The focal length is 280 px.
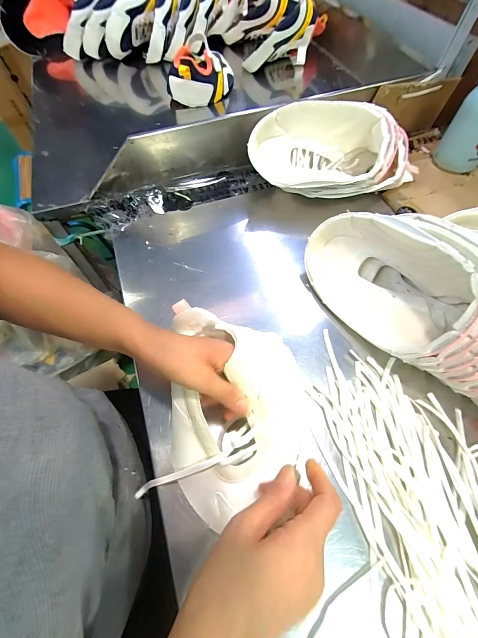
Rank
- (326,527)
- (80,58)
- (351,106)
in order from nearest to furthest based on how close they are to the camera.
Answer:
(326,527) < (351,106) < (80,58)

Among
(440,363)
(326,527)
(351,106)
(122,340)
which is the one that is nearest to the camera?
(326,527)

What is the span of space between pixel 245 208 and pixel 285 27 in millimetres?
569

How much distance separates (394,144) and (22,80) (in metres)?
1.903

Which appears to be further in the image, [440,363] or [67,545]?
[440,363]

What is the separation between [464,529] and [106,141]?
861 mm

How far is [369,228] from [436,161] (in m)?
0.371

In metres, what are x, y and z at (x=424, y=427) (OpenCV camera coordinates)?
(0.219, 0.128, 0.330)

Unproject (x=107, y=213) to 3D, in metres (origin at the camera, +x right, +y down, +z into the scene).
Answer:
(-0.252, -0.201, 0.537)

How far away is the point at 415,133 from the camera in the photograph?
2.063ft

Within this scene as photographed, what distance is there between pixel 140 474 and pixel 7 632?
0.803ft

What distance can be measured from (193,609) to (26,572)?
3.78 inches

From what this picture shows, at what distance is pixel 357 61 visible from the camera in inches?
33.29

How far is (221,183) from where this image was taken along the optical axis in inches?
21.35

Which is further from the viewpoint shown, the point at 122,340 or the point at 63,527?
the point at 122,340

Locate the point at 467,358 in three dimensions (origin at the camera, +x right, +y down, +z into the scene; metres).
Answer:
(0.236, 0.041, 0.289)

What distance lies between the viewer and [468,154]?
1.739 ft

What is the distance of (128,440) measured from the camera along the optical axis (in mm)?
406

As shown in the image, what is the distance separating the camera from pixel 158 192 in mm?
529

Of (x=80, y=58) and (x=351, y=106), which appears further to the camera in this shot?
(x=80, y=58)

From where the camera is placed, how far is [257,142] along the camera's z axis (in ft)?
1.569

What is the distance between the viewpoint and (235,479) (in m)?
0.276

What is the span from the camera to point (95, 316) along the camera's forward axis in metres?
0.281
